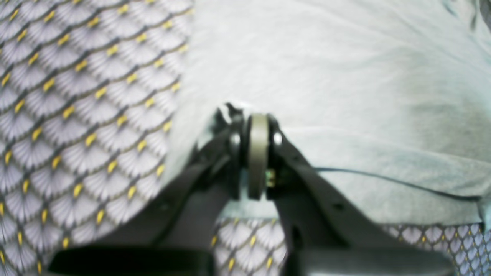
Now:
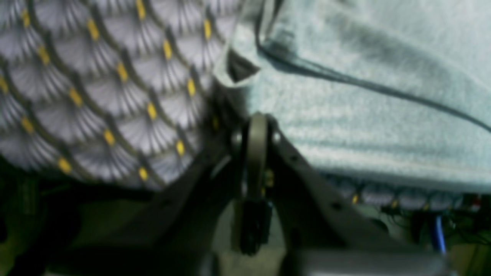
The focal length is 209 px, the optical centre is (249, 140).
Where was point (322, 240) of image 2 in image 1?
on the gripper
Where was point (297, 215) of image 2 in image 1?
on the gripper
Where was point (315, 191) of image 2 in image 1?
on the gripper
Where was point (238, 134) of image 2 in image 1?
on the gripper
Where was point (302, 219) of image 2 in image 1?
on the gripper
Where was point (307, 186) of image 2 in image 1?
on the gripper
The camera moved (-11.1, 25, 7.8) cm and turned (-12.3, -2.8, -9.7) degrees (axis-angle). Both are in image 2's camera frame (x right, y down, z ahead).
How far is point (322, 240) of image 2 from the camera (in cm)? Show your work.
Same point in image 1: it moves with the camera, so can't triangulate
Depth by eye ≈ 6.2 cm
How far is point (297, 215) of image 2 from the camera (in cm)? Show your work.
Same point in image 1: it moves with the camera, so can't triangulate
Depth by eye ≈ 7.9 cm
